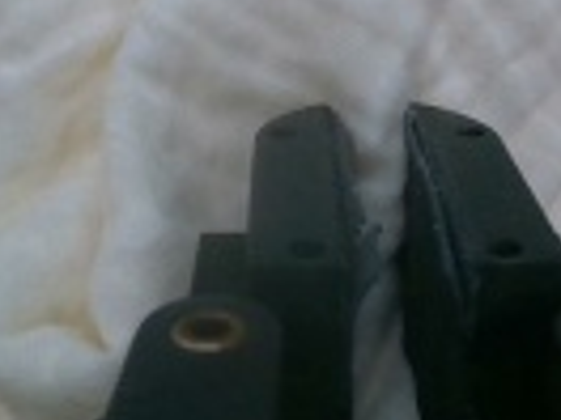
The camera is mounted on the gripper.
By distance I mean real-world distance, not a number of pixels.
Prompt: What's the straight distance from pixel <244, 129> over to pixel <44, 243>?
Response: 2.6 centimetres

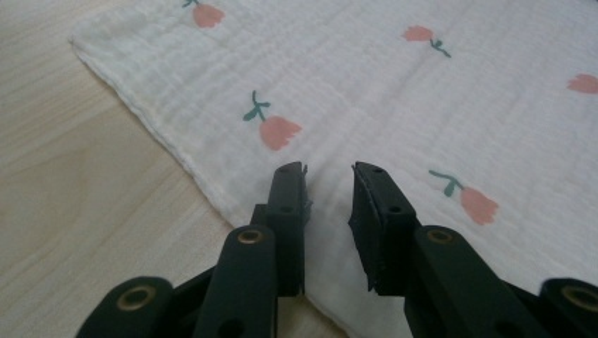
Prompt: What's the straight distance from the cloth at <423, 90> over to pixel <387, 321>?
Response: 10.6 centimetres

